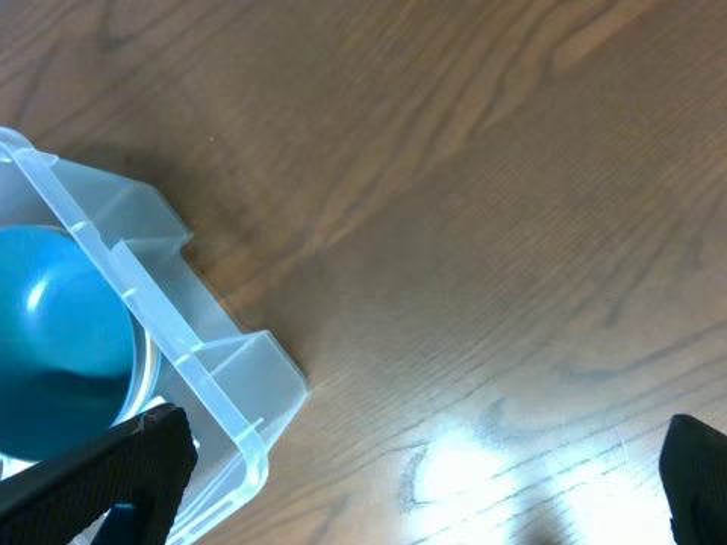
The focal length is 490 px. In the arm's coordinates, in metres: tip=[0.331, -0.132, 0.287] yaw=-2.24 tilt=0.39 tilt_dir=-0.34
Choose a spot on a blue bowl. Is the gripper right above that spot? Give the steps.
Blue bowl: pixel (35, 318)
Where the gripper would land: (473, 293)
Offset right in the picture: about -0.355 m
Offset up in the picture: about -0.022 m
Picture right, in the arm's axes = (cos(yaw), sin(yaw)) = (cos(-2.24), sin(-2.24)) = (-0.620, -0.784)
Picture up, in the arm's axes = (-sin(yaw), cos(yaw)) = (0.784, -0.620)
Move = offset right * picture right + offset up * picture up = -0.355 * (-0.620, -0.784) + (-0.022) * (0.784, -0.620) = (0.203, 0.292) m
Target = tip + move = (0.331, -0.132) + (0.203, 0.292) = (0.534, 0.160) m
Distance to move = sqrt(0.203^2 + 0.292^2) = 0.356 m
Lined up (within 0.02 m)? 0.356 >= 0.02, so no
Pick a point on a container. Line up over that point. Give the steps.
Container: pixel (230, 377)
Where the gripper would land: (473, 293)
Offset right in the picture: about -0.148 m
Offset up in the picture: about -0.045 m
Picture right, in the arm's axes = (cos(yaw), sin(yaw)) = (cos(-2.24), sin(-2.24)) = (-0.620, -0.784)
Picture up, in the arm's axes = (-sin(yaw), cos(yaw)) = (0.784, -0.620)
Move = offset right * picture right + offset up * picture up = -0.148 * (-0.620, -0.784) + (-0.045) * (0.784, -0.620) = (0.056, 0.144) m
Target = tip + move = (0.331, -0.132) + (0.056, 0.144) = (0.387, 0.012) m
Distance to move = sqrt(0.056^2 + 0.144^2) = 0.155 m
Lined up to begin with (within 0.02 m)? 0.155 >= 0.02, so no
